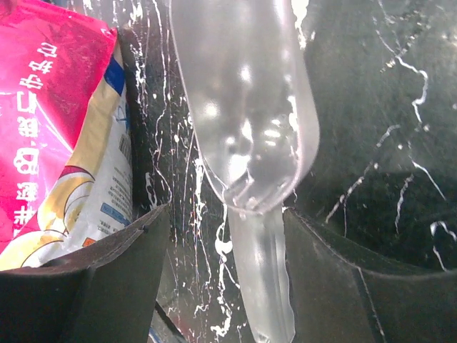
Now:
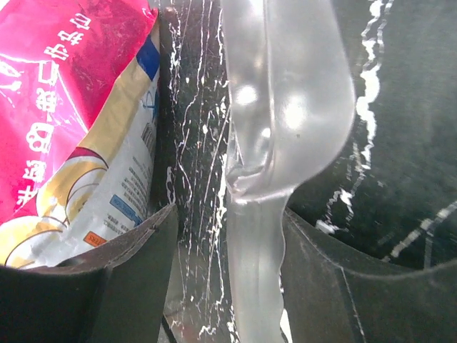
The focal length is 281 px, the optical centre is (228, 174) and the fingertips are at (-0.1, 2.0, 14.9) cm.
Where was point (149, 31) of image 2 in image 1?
[112, 51]
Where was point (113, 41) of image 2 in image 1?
[80, 64]
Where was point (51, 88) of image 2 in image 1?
[31, 115]
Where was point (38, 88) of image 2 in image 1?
[19, 116]
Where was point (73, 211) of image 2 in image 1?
[71, 221]
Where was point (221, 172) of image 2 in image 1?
[195, 174]
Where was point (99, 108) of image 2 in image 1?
[79, 129]
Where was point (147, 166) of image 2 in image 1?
[127, 173]
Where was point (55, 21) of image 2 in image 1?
[24, 53]
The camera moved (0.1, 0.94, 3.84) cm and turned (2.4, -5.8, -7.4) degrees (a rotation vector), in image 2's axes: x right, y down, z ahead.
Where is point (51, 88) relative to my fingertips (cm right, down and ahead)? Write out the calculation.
Same point in image 1: (31, 115)
Lens distortion: small
With the camera's turn undone = (31, 115) rotated by (-2.4, 5.8, 7.4) degrees = (80, 109)
Shift in x = 80 - 51 = 29 px
Pixels from centre = 80 - 228 = -148 px
Depth = (focal length × move right - pixels from centre × move ahead) / shift = (281 × 0.1 - (-148) × 3.84) / 29 = (28.1 - (-568.32)) / 29 = 596.42 / 29 = 20.6 cm
Right of the camera ≈ -13.2 cm
Down from the camera ≈ -6.4 cm
Offset = (right, down, depth) - fingertips = (-13.2, -6.4, 20.6) - (-0.1, 2.0, 14.9) = (-13.1, -8.4, 5.7) cm
If I closed now, would that point be between the fingertips? no
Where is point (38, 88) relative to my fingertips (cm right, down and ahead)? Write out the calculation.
Same point in image 1: (19, 116)
Lens distortion: small
With the camera's turn undone = (19, 116) rotated by (-2.4, 5.8, 7.4) degrees = (69, 109)
Shift in x = 69 - 38 = 31 px
Pixels from centre = 69 - 228 = -159 px
Depth = (focal length × move right - pixels from centre × move ahead) / shift = (281 × 0.1 - (-159) × 3.84) / 31 = (28.1 - (-610.56)) / 31 = 638.66 / 31 = 20.6 cm
Right of the camera ≈ -14.1 cm
Down from the camera ≈ -6.4 cm
Offset = (right, down, depth) - fingertips = (-14.1, -6.4, 20.6) - (-0.1, 2.0, 14.9) = (-14.0, -8.4, 5.7) cm
If I closed now, would that point be between the fingertips? no
